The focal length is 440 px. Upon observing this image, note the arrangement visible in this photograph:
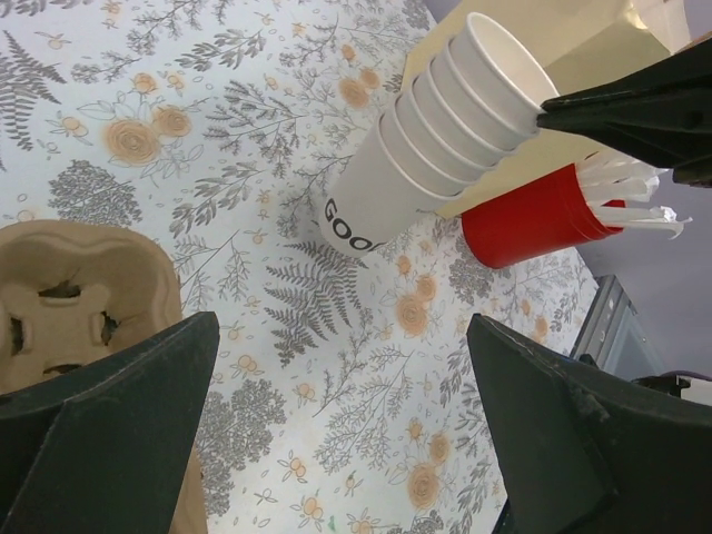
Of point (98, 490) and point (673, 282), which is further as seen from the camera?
point (673, 282)

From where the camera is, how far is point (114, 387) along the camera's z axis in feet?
0.28

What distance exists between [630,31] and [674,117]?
140 millimetres

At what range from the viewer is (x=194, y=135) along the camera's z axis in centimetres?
38.3

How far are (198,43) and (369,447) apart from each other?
0.41 m

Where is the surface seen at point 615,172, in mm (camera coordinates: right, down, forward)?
(256, -94, 412)

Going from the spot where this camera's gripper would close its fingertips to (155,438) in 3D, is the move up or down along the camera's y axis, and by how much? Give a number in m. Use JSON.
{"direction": "down", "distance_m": 0.022}

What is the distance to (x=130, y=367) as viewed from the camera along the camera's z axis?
0.09 meters

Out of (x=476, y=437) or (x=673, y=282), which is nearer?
(x=476, y=437)

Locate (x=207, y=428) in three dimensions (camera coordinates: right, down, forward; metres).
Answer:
(-0.107, 0.120, 0.331)

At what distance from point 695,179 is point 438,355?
30.3 centimetres

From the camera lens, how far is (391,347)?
450mm

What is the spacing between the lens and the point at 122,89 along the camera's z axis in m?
0.36

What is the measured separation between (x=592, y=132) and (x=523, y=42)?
161mm

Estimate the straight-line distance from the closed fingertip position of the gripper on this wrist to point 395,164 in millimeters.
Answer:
175

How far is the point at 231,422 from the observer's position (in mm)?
342

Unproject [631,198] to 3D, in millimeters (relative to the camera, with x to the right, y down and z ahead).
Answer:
(269, -69, 409)

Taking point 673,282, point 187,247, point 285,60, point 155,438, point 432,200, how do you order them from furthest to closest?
point 673,282
point 285,60
point 187,247
point 432,200
point 155,438

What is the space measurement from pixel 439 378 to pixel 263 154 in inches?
11.81

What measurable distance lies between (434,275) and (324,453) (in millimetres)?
237

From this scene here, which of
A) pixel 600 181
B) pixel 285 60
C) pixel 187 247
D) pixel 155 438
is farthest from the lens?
pixel 285 60

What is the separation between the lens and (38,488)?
0.211 ft

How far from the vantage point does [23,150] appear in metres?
0.31

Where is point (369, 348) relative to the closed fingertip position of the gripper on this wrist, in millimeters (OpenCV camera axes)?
(24, 59, 286)

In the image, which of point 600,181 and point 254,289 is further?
point 600,181

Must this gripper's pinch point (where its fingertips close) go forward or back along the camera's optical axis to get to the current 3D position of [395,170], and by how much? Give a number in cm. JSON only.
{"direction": "forward", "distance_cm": 14.8}

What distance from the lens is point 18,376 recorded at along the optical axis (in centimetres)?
23.0
